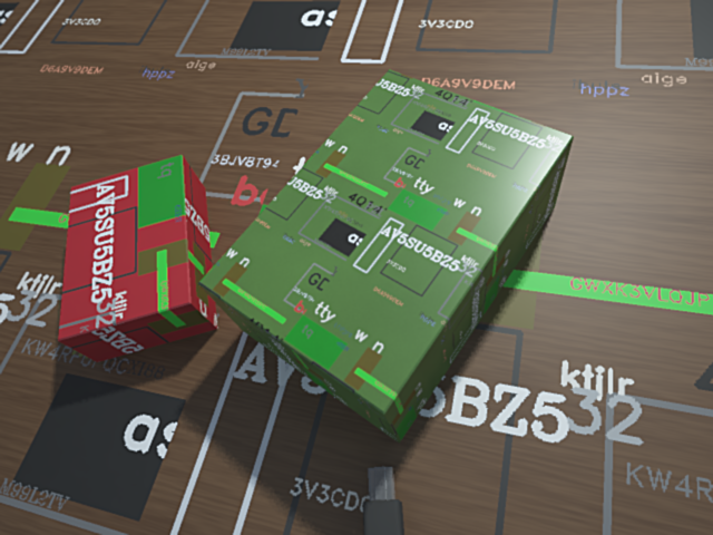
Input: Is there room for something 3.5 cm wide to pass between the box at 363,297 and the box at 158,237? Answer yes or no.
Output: No
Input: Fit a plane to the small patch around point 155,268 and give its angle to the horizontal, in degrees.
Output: 0
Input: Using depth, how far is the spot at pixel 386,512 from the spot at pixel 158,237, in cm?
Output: 19.8
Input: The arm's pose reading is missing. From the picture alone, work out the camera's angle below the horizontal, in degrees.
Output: 59
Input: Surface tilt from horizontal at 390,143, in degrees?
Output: 0
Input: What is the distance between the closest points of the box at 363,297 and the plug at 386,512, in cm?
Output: 1.3
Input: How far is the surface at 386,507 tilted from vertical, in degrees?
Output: 90
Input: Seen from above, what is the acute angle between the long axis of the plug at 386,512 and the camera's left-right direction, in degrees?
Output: 88
